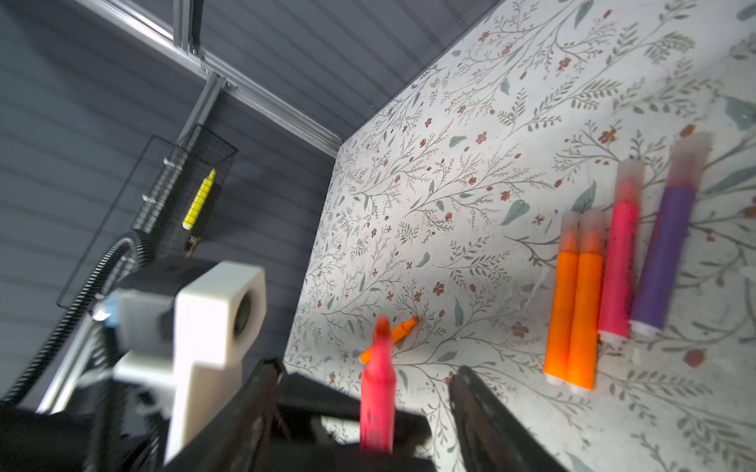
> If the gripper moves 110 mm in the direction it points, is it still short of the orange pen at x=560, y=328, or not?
No
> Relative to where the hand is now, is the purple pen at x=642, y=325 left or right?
Right
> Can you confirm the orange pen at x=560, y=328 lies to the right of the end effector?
Yes
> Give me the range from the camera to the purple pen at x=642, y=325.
~172 mm
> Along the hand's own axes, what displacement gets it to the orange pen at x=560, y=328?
156 mm to the right, then 71 mm down, then 90 mm forward
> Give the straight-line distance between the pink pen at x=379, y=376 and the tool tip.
~15 mm
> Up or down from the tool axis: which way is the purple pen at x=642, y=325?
Down
